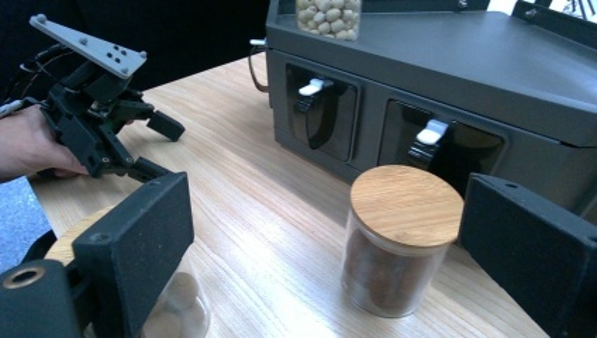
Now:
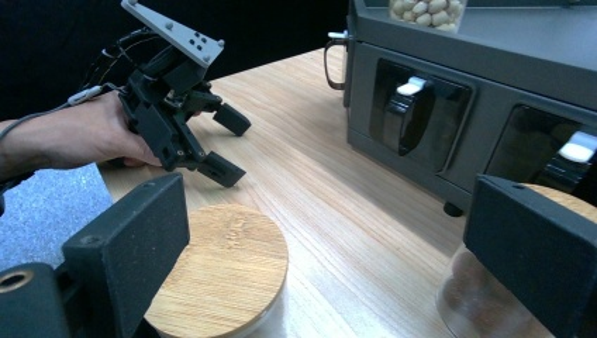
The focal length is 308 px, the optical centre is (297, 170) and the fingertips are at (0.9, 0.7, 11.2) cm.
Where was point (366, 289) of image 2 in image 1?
[282, 269]
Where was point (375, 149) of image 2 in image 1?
[296, 145]
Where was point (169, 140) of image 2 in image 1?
[93, 148]
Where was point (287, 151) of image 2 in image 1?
[220, 152]
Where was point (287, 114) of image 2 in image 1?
[223, 118]
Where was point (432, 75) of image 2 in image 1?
[328, 76]
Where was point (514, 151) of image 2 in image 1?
[395, 139]
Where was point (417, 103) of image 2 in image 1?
[320, 101]
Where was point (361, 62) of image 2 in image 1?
[274, 67]
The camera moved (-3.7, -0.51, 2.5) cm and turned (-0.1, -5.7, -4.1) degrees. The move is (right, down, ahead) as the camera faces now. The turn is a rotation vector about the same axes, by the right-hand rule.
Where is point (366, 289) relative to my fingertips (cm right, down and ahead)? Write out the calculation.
Match in image 1: (282, 269)
Lens distortion: small
Without the rotation = (282, 269) rotated by (0.1, 5.7, 4.1) degrees = (306, 268)
Shift in x = 306 - 366 = -60 px
Pixels from centre = 306 - 297 = 9 px
Depth = (focal length * move right - pixels from centre * move ahead) / shift = (308 * (-3.7) - 9 * 2.5) / (-60) = (-1139.6 - 22.5) / (-60) = -1162.1 / (-60) = 19.4 cm
Right of the camera = (x - centre x) * depth / focal length = (366 - 297) * 19.4 / 308 = 4.3 cm
Down from the camera = (y - centre y) * depth / focal length = (289 - 170) * 19.4 / 308 = 7.5 cm
Offset = (right, down, depth) - fingertips = (4.3, 7.5, 19.4) - (0.9, 0.7, 11.2) = (3.4, 6.8, 8.2) cm
Is that point where the fingertips would close? no
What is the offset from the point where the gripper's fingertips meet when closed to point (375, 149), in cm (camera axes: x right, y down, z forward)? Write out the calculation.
Match in image 1: (296, 145)
Lens distortion: small
Without the rotation = (296, 145) rotated by (0.1, 5.7, 4.1) degrees = (329, 145)
Shift in x = 329 - 375 = -46 px
Pixels from centre = 329 - 297 = 32 px
Depth = (focal length * move right - pixels from centre * move ahead) / shift = (308 * (-3.7) - 32 * 2.5) / (-46) = (-1139.6 - 80) / (-46) = -1219.6 / (-46) = 26.5 cm
Right of the camera = (x - centre x) * depth / focal length = (375 - 297) * 26.5 / 308 = 6.7 cm
Down from the camera = (y - centre y) * depth / focal length = (149 - 170) * 26.5 / 308 = -1.8 cm
Offset = (right, down, depth) - fingertips = (6.7, -1.8, 26.5) - (0.9, 0.7, 11.2) = (5.8, -2.5, 15.3) cm
Is that point where the fingertips would close? no
